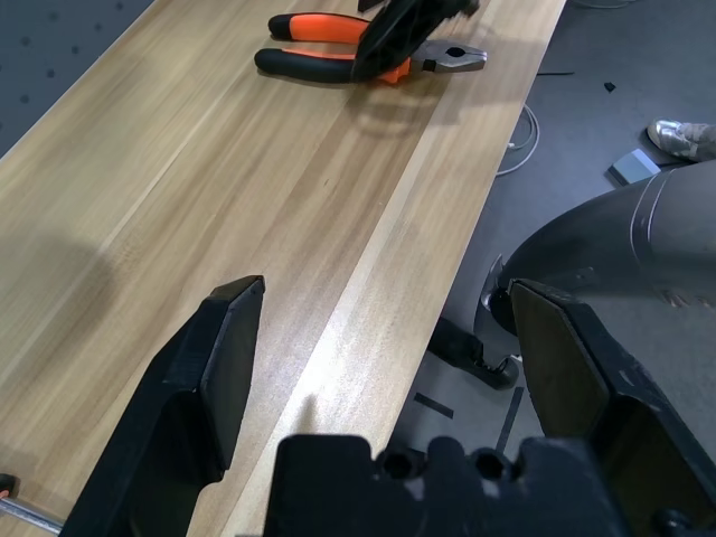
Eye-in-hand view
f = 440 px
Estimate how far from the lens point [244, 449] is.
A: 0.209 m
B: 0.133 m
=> A
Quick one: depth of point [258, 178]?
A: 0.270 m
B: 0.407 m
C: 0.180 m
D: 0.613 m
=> A
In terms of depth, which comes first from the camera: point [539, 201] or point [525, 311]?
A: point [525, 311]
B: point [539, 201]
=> A
